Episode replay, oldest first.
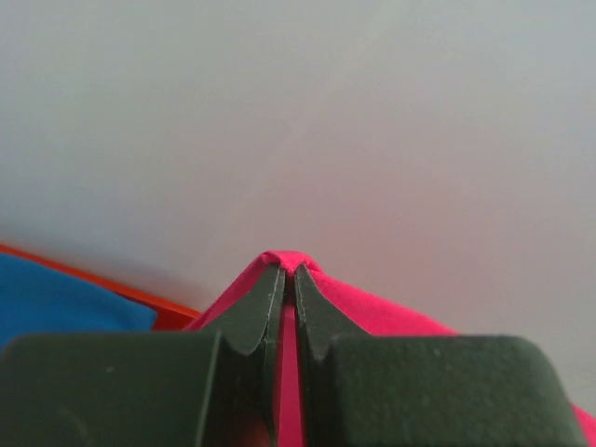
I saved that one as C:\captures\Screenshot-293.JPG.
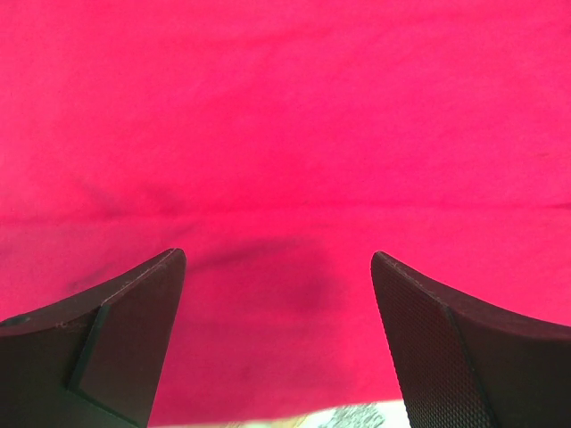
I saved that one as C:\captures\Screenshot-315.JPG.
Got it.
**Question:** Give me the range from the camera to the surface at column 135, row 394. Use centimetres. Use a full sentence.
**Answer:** The camera is separated from the surface at column 135, row 394 by 10 centimetres.

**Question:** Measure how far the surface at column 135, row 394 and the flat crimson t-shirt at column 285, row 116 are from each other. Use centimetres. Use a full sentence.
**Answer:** Going straight from the surface at column 135, row 394 to the flat crimson t-shirt at column 285, row 116 covers 14 centimetres.

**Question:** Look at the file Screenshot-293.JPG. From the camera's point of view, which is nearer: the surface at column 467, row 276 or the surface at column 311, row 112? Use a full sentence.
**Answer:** Between the surface at column 467, row 276 and the surface at column 311, row 112, the one that comes first in depth is the surface at column 311, row 112.

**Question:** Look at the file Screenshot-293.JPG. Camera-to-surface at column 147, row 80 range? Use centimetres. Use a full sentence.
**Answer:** Seen from the camera, the surface at column 147, row 80 lies at a depth of 32 centimetres.

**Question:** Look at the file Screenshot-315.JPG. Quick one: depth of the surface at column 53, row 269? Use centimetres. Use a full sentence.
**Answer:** Measured from the camera, the surface at column 53, row 269 is 18 centimetres away.

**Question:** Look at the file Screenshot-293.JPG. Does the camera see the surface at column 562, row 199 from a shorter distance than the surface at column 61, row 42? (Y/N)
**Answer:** N

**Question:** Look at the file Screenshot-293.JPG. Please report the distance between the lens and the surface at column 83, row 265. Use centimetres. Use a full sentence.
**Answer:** The camera sees the surface at column 83, row 265 at a depth of 50 centimetres.

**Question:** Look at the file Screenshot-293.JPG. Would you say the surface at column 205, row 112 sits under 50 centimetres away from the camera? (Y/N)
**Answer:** Y

